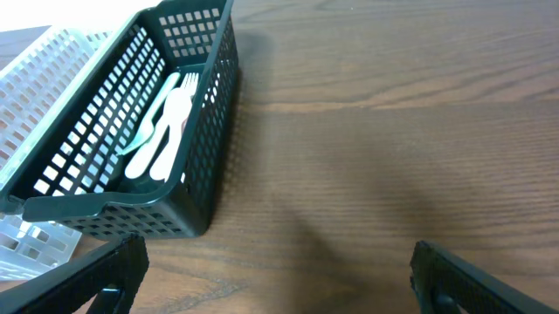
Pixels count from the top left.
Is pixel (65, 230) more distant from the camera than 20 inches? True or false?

false

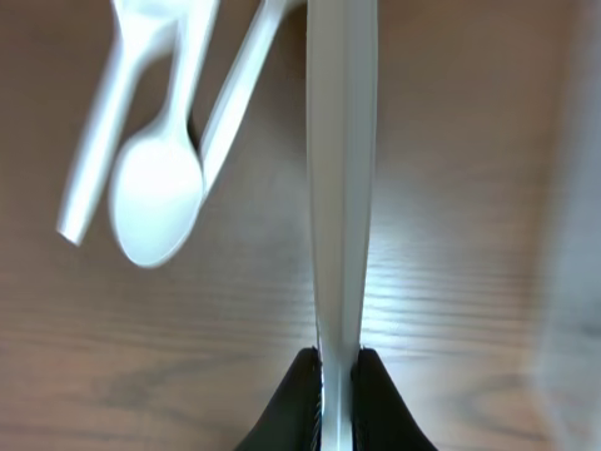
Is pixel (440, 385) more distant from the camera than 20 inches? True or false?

false

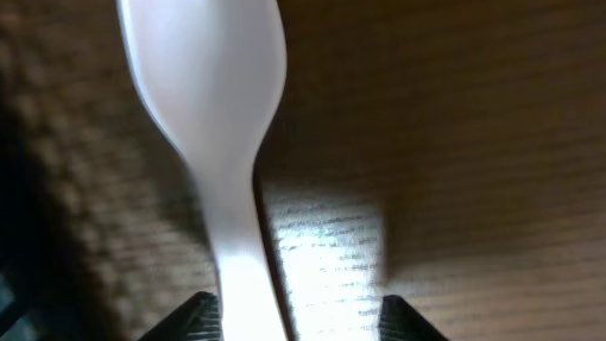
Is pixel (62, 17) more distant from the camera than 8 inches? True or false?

false

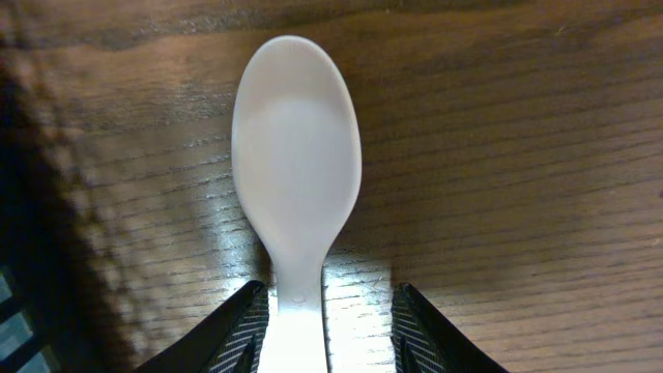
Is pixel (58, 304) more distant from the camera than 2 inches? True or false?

true

